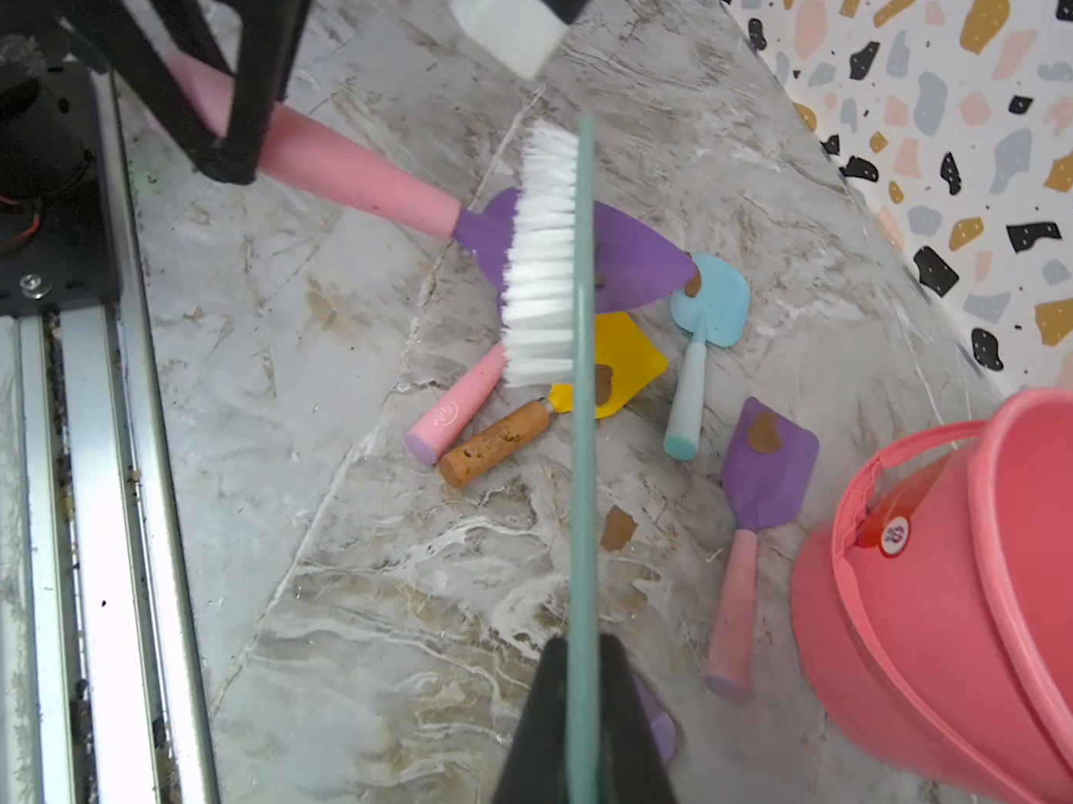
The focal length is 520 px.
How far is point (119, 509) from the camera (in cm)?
28.7
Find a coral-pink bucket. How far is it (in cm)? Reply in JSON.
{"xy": [1057, 636], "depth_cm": 34.7}
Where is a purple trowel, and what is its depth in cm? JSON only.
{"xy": [772, 449], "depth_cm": 42.0}
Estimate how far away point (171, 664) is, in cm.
26.6
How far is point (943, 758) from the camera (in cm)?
25.8
